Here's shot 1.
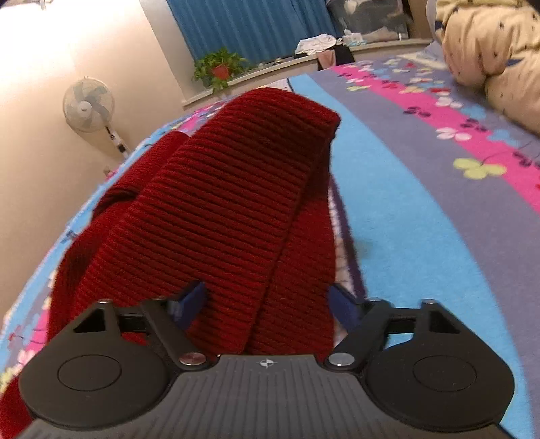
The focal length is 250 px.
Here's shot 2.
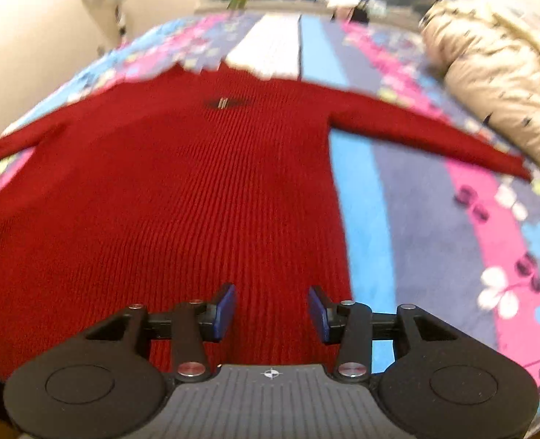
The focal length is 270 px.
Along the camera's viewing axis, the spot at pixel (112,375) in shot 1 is 1.7 in out.
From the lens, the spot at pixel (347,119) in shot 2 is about 14.4 in away.
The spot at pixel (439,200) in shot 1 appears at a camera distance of 8.8 in.
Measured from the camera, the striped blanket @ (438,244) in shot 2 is 9.8 in away.
